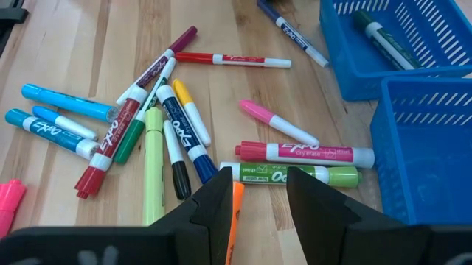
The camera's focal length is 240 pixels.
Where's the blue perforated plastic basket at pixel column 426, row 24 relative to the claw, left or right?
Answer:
Right
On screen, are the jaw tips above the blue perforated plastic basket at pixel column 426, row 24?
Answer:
No
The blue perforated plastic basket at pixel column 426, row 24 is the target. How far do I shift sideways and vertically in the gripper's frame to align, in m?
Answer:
Right: 0.191 m, up: 0.077 m
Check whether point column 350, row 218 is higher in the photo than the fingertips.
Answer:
No
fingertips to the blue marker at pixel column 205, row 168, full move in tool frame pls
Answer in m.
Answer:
Left: 0.039 m, down: 0.047 m, forward: 0.093 m
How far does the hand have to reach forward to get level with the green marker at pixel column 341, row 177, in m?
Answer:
0.080 m
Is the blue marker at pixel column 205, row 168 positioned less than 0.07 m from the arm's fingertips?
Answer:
No
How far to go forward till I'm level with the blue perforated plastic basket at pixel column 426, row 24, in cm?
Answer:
18.4 cm
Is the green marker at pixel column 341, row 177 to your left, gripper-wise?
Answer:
No
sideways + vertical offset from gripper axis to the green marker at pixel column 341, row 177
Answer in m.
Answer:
Right: 0.077 m, down: 0.048 m
